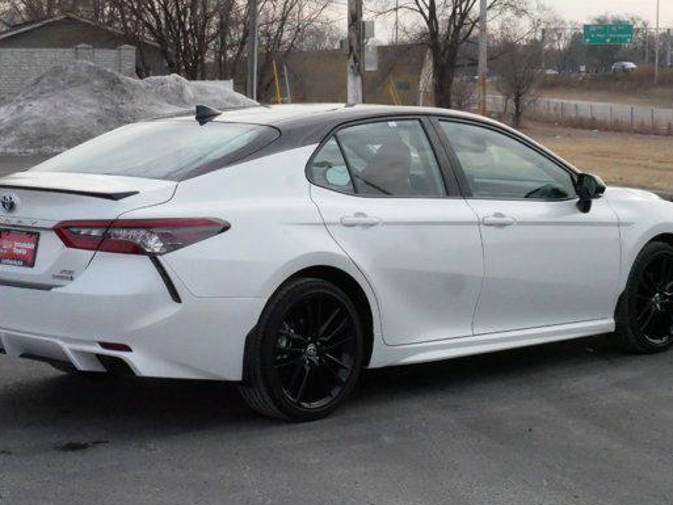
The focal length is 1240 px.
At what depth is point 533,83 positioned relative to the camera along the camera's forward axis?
68.2 meters

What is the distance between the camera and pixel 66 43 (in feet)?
176

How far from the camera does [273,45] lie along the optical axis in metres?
56.7

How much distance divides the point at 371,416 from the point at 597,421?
110 centimetres

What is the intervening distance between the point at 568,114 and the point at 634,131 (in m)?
16.5

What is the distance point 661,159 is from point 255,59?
1304cm

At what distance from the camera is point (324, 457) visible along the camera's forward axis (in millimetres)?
5369

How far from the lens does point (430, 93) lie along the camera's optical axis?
7086 cm

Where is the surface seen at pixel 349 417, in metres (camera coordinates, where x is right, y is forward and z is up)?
(0.06, 6.07, -0.81)

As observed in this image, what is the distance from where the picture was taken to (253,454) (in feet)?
17.7

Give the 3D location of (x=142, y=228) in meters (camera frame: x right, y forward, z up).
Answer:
(-0.84, 5.35, 0.10)

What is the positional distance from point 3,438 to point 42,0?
63362 mm

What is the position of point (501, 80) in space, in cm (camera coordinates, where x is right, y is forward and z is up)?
(885, 6674, 920)

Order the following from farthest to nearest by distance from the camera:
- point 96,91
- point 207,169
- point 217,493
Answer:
point 96,91, point 207,169, point 217,493

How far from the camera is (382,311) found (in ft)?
20.2

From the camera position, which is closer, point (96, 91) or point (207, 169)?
point (207, 169)

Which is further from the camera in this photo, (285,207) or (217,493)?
(285,207)

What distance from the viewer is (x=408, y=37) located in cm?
6735

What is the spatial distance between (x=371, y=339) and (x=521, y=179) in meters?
1.54

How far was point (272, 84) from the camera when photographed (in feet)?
191

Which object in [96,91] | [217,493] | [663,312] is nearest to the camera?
[217,493]

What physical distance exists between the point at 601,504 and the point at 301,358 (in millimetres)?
1634

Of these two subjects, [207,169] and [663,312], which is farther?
[663,312]
